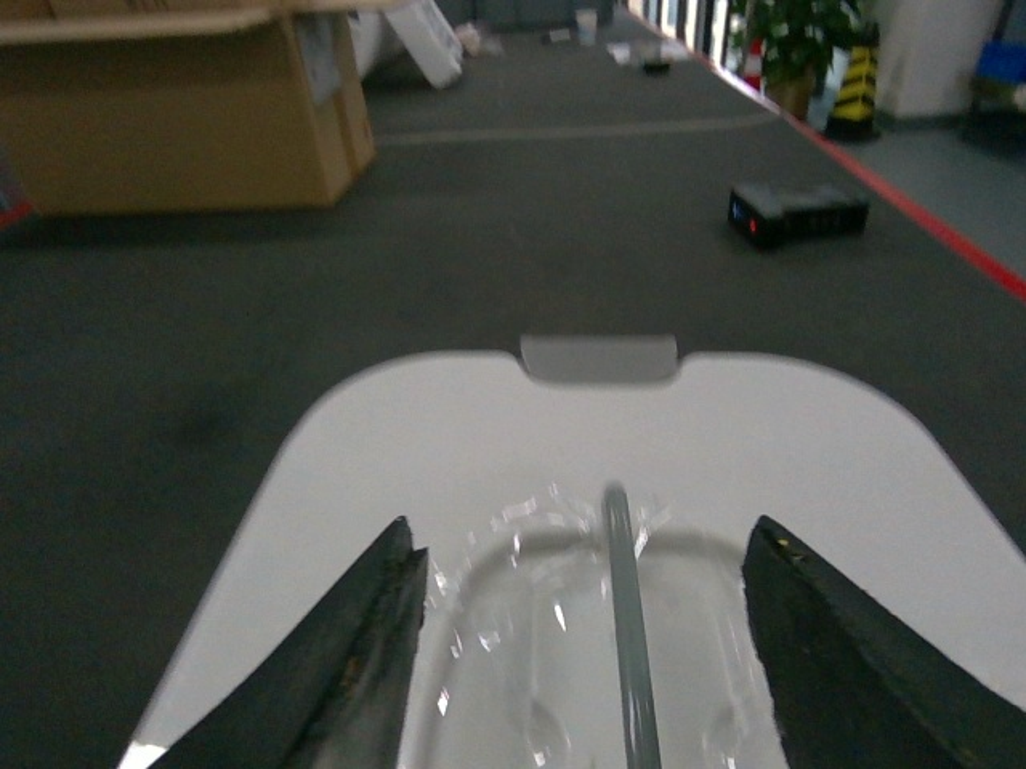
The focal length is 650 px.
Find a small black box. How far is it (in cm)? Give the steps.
Location: (771, 215)
Edge pixels: (728, 215), (866, 215)
Size in pixels = 866 - 728 = 138 px
Physical size ~ 15.4 cm
Depth = focal length * physical size / size in pixels = 650 * 15.4 / 138 = 72.5 cm
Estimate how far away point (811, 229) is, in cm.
74.8
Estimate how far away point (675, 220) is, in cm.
82.8
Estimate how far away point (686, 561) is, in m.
0.214
